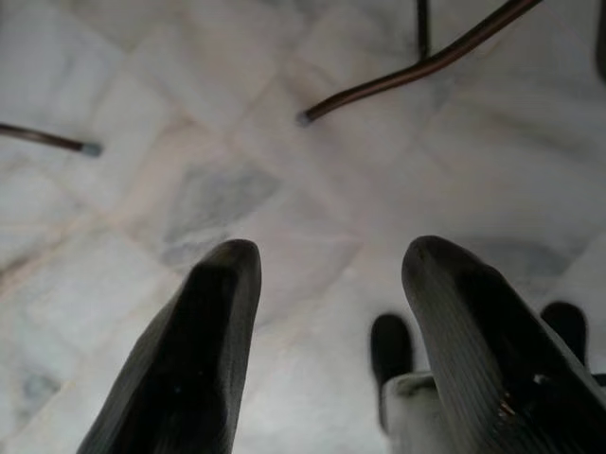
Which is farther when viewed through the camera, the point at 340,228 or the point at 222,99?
the point at 222,99

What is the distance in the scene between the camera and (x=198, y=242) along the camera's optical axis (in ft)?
2.341

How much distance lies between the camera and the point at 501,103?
0.757 meters

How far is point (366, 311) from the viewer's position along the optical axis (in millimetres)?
661

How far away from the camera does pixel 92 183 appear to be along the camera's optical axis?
788 millimetres

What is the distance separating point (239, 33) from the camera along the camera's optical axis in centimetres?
81.6

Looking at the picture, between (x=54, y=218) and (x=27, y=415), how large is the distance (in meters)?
0.382

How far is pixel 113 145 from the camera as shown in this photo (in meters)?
0.799

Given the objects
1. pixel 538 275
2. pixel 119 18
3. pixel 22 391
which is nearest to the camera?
pixel 538 275

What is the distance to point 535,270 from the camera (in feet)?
2.088

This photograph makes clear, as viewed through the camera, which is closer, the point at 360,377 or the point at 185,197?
the point at 360,377

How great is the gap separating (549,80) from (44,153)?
42.16 inches

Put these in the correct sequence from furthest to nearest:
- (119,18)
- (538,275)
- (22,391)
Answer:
(119,18)
(22,391)
(538,275)

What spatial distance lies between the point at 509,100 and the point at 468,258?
81.4 centimetres

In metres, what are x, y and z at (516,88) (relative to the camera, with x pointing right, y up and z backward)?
(0.422, 0.279, -0.771)

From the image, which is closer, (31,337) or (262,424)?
(262,424)

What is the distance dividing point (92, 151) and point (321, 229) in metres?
0.508

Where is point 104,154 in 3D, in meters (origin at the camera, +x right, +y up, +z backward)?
(-0.422, 0.150, -0.797)

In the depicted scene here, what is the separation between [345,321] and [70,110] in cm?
72.7

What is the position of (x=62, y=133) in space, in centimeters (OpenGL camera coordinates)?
(-52.5, 19.9, -81.8)

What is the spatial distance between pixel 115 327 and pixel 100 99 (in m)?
0.480

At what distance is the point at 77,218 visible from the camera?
0.778 m

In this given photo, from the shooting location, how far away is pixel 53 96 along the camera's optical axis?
830mm
